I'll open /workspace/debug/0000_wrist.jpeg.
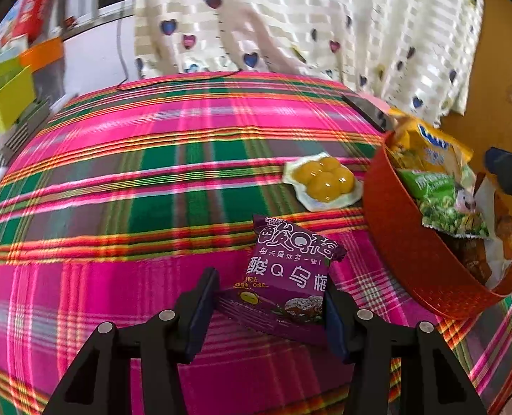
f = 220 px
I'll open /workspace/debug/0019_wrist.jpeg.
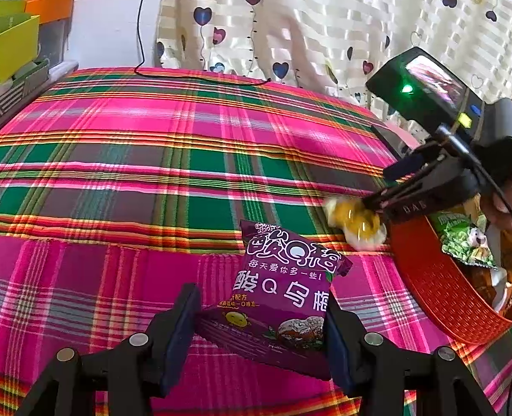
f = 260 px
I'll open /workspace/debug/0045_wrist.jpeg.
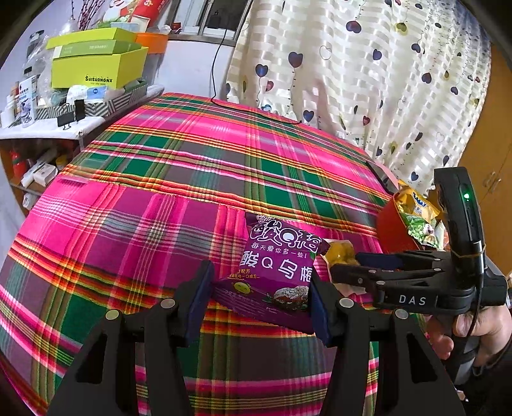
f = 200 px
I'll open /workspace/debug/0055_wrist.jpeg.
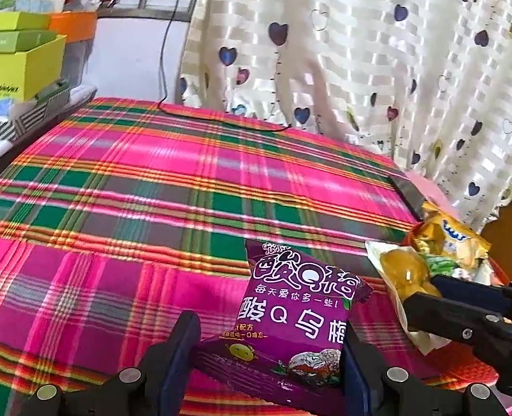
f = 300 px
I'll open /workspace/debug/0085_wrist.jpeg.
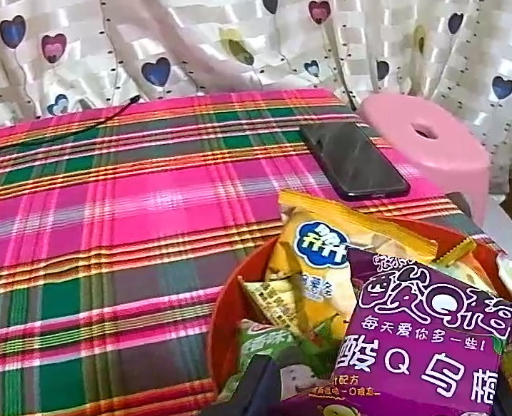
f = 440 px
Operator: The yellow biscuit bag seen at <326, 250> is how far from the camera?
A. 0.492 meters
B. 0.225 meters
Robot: B.
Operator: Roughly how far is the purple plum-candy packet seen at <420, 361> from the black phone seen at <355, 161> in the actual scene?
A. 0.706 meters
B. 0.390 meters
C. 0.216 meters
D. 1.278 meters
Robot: B.
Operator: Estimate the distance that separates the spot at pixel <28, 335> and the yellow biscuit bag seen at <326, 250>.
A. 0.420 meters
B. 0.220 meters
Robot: B.
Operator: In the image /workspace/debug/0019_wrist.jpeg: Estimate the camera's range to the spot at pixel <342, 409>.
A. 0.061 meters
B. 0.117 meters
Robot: B.
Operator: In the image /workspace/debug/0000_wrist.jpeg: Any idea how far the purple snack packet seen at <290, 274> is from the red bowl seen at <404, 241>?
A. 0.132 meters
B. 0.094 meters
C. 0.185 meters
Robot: B.
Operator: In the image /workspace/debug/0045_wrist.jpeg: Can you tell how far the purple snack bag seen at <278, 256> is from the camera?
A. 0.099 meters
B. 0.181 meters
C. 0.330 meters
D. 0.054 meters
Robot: A.
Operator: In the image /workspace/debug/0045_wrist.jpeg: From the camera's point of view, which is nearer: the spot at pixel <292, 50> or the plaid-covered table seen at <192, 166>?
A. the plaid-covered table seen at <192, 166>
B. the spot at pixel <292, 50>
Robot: A.
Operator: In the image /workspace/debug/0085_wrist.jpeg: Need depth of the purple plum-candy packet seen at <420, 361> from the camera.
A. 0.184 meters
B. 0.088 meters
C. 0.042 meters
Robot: B.
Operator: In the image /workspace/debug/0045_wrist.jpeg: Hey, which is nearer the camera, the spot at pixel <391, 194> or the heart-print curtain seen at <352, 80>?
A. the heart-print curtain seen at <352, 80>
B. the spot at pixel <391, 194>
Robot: B.
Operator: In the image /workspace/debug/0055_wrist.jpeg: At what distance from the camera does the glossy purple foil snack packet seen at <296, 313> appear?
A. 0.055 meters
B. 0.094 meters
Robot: B.
